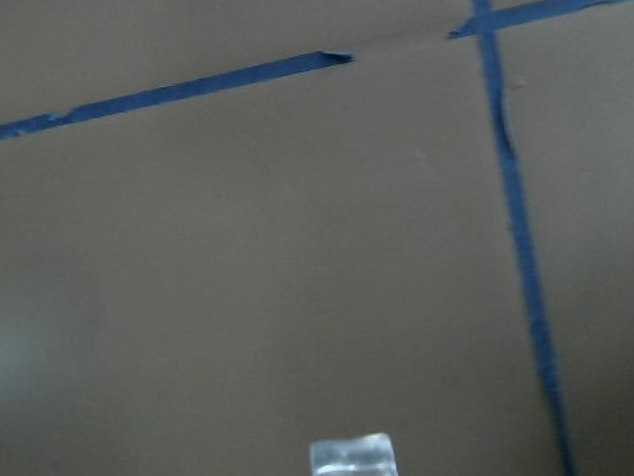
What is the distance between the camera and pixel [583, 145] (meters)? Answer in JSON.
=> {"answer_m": 0.308}
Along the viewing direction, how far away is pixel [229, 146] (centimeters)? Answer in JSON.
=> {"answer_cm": 35.7}
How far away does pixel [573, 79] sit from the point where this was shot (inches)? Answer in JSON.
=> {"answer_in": 12.1}
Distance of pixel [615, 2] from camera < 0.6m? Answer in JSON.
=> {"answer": true}
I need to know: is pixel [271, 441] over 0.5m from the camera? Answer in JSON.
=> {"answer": false}
